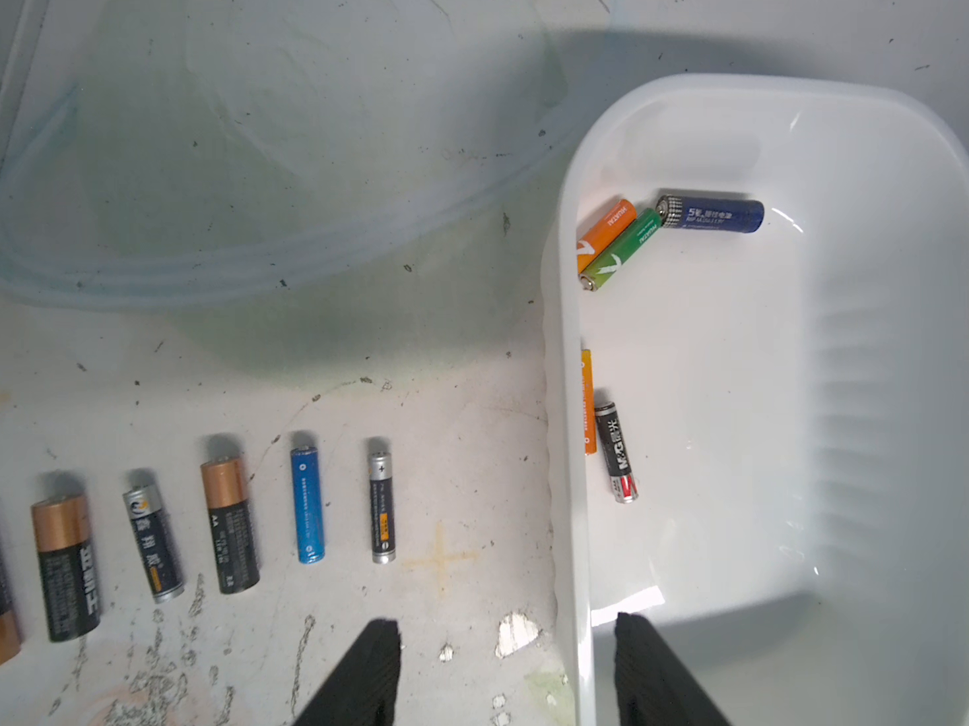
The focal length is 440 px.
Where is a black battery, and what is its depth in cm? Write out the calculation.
Position in the image: (616, 452)
Endpoints: (602, 403), (627, 503)
Span in the image = sqrt((627 - 602)^2 + (503 - 403)^2) = 103 px
Actual span: about 4.3 cm
Distance = focal length * actual span / span in the image = 440 * 4.3 / 103 = 18.4 cm
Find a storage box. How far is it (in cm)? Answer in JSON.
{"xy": [847, 394], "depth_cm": 21.5}
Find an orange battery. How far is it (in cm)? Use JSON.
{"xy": [606, 229], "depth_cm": 19.2}
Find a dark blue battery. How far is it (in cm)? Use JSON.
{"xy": [709, 213], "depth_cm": 19.8}
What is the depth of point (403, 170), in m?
0.187
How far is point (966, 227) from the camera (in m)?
0.165
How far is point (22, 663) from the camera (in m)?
0.171
